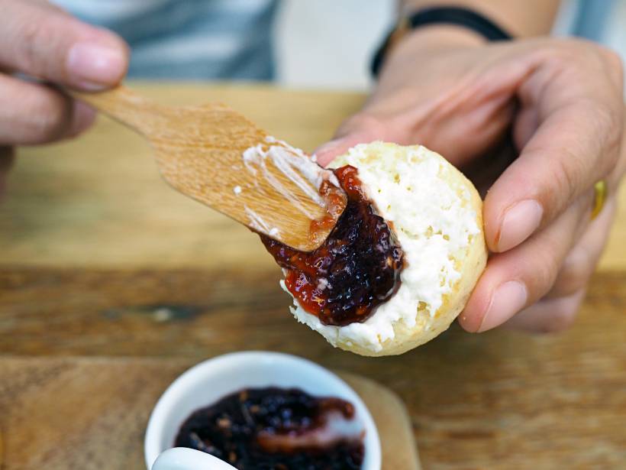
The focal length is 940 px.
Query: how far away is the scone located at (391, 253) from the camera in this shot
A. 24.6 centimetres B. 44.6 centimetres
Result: A
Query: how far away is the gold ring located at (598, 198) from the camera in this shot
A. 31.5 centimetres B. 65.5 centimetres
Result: A
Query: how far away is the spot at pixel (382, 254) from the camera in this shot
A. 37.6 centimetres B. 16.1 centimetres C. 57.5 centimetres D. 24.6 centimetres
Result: D
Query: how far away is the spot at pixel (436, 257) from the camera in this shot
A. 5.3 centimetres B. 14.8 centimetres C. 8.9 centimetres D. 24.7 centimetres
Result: D
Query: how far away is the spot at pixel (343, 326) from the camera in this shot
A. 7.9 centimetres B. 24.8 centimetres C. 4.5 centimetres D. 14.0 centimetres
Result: B
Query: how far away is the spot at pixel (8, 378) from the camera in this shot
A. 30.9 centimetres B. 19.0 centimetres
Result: A
